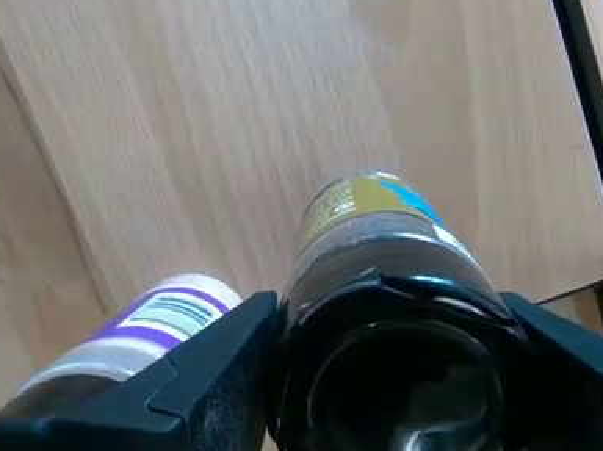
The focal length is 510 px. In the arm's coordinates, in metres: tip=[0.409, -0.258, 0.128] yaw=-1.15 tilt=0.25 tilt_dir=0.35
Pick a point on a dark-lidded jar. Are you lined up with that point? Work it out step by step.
Dark-lidded jar: pixel (381, 335)
Going straight down, the gripper lands at: (389, 312)
Error right in the picture: about -0.005 m
Error up in the picture: about 0.004 m
Picture right, in the arm's axes = (cos(yaw), sin(yaw)) = (cos(-1.15), sin(-1.15)) = (0.408, -0.913)
Picture up, in the arm's axes = (-sin(yaw), cos(yaw)) = (0.913, 0.408)
Move = error right * picture right + error up * picture up = -0.005 * (0.408, -0.913) + 0.004 * (0.913, 0.408) = (0.002, 0.006) m
Target = tip + move = (0.409, -0.258) + (0.002, 0.006) = (0.411, -0.252) m
Length of the move = sqrt(0.002^2 + 0.006^2) = 0.006 m
Lined up (within 0.02 m)? 0.006 < 0.02, so yes
